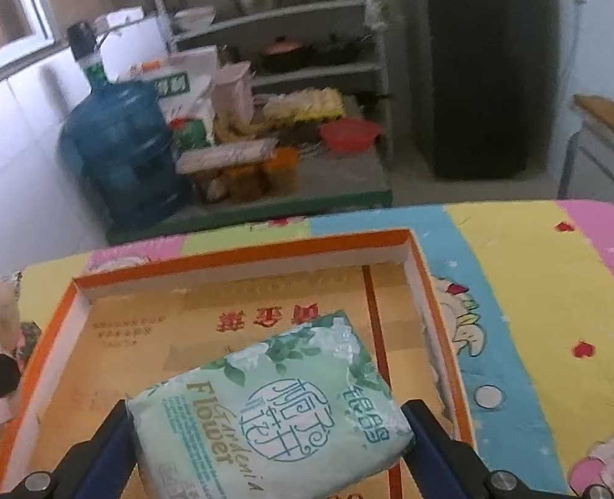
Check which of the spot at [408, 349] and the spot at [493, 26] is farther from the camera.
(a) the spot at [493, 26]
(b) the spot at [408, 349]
(a) the spot at [493, 26]

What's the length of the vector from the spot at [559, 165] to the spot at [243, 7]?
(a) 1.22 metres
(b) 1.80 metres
(b) 1.80 metres

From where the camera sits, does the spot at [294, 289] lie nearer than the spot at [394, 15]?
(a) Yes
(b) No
(a) Yes

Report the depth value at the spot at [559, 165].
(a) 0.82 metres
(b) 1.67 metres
(b) 1.67 metres

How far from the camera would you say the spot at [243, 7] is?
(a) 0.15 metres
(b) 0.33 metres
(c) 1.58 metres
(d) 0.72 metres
(c) 1.58 metres

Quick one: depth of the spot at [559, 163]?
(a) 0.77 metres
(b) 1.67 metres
(b) 1.67 metres

